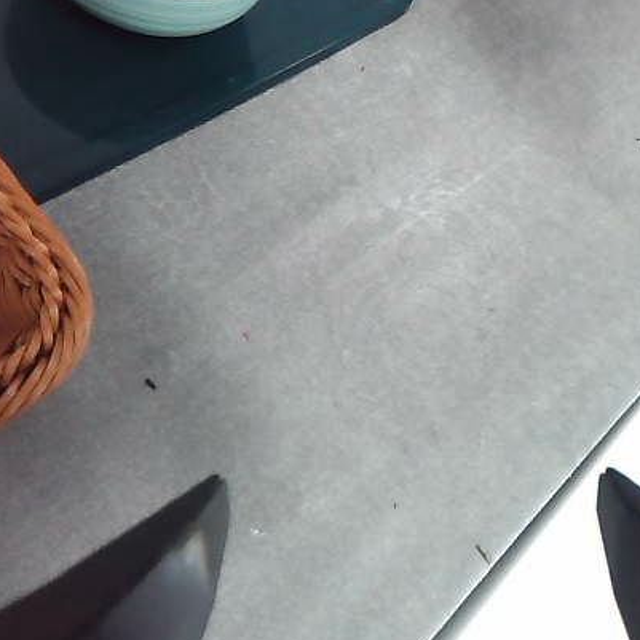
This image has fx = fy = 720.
left or right: the bowl near (146,10) position relative to gripper in the image?
=> left
Does going left move the gripper toward the dark tray near (72,94)? Answer yes or no.
=> yes
Down or up in the image: which way moves the gripper away from the bowl near (146,10)?
=> down
Does the gripper undershoot the bowl near (146,10) with its fingertips when it advances 40 centimetres in its pointing direction? Answer yes or no.
=> no
